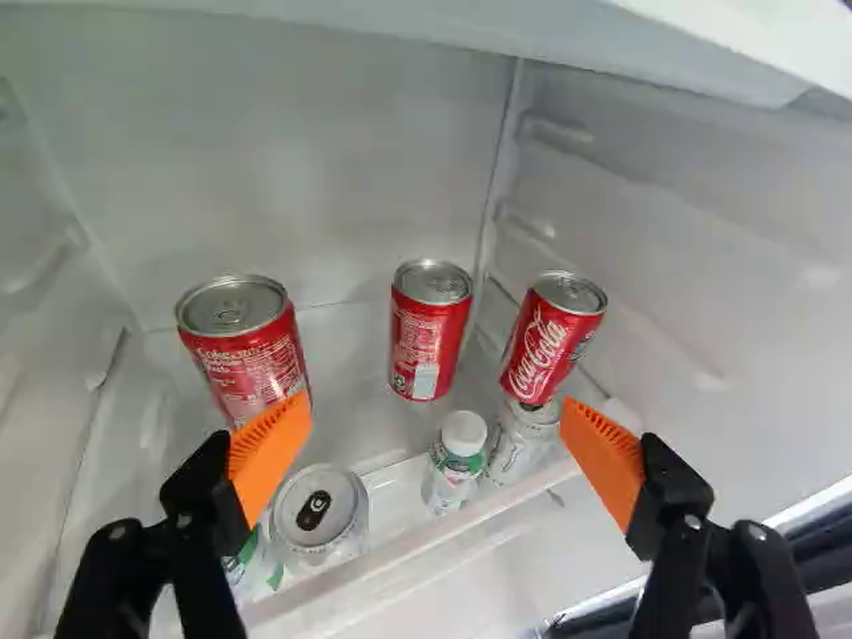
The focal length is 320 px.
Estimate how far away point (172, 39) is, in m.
0.20
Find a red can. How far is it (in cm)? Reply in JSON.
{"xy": [563, 306], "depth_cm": 21.5}
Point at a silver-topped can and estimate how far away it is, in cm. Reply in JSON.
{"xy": [237, 329], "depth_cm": 16.1}
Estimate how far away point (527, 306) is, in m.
0.23
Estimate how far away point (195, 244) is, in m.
0.28
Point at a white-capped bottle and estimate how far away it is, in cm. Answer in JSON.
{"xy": [457, 455], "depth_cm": 28.8}
